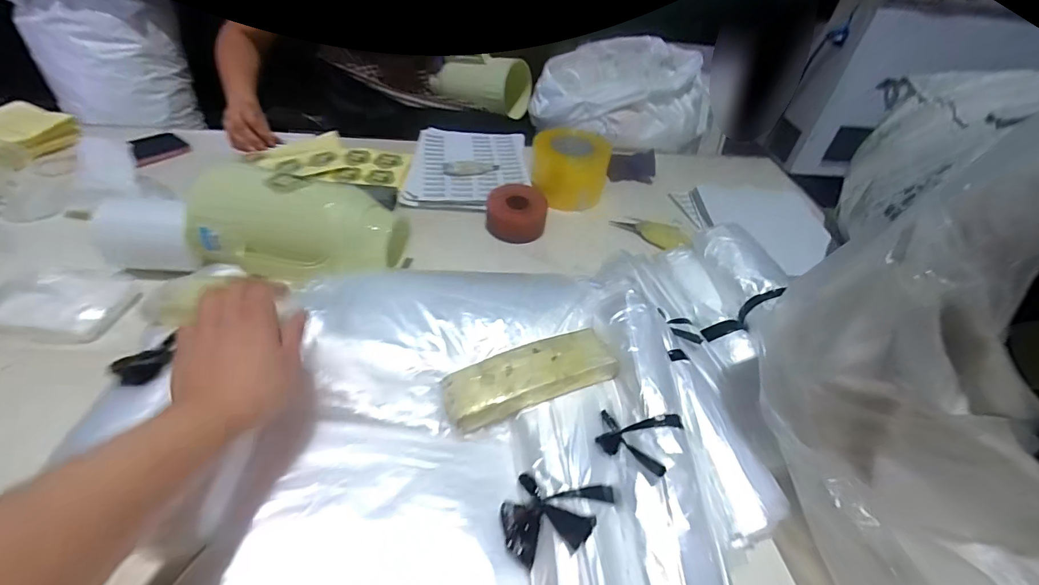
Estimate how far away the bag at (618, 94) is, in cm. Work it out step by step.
Opposite edges: (531, 96), (709, 103)
True size ≈ 42.6 cm
Apparent size = √((709 − 531)² + (103 − 96)²) = 178 px
Focal length ≈ 450 px
Depth = focal length × true size / apparent size = 450 × 42.6 / 178 = 107.7 cm
